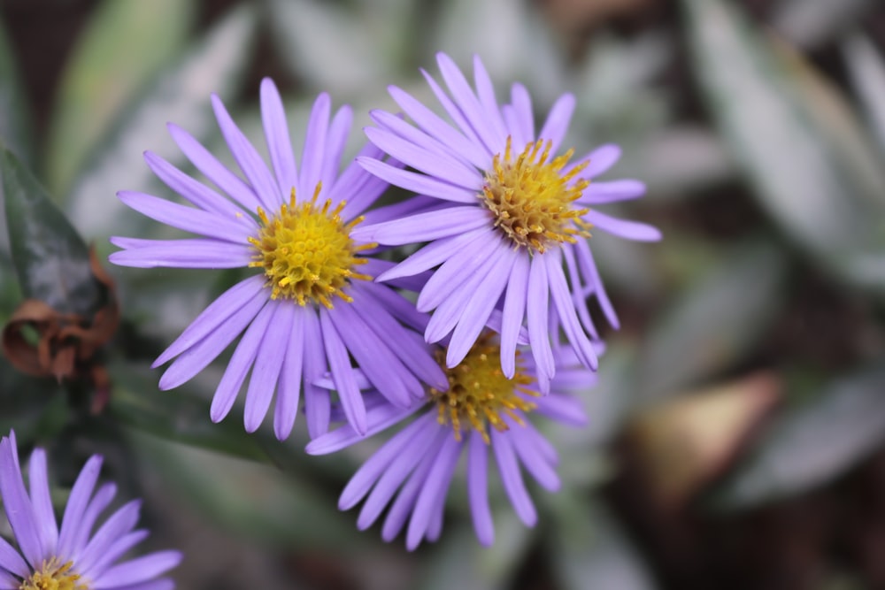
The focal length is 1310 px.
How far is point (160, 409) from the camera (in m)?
0.114
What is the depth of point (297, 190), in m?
0.111
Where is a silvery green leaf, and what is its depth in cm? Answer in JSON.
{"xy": [713, 321], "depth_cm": 17.8}
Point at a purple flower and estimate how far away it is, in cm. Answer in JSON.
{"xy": [291, 275], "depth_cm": 10.7}
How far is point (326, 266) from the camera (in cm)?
10.7
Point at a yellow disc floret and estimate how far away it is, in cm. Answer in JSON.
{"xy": [308, 251], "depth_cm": 10.6}
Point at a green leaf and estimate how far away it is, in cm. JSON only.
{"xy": [151, 128], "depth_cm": 14.4}
